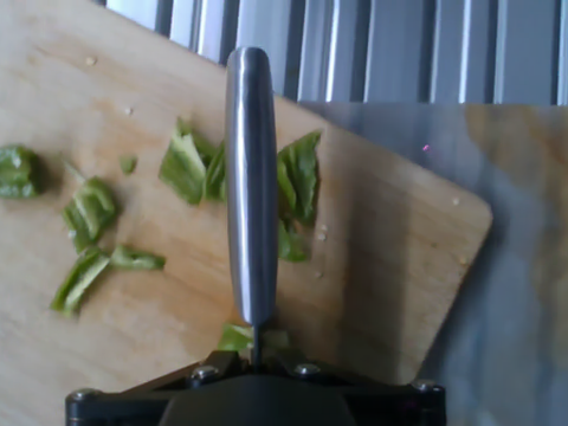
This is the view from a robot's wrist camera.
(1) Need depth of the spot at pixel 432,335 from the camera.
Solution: The depth is 30 cm.
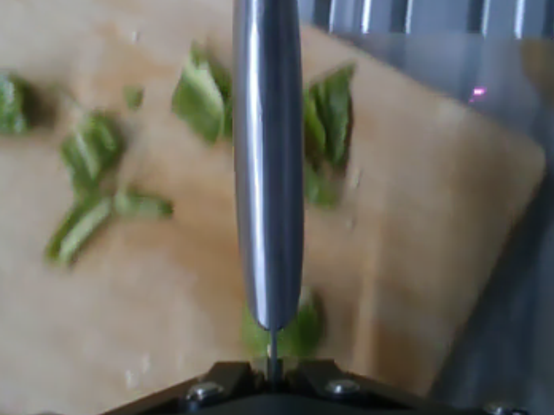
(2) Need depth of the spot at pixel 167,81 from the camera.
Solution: The depth is 35 cm.
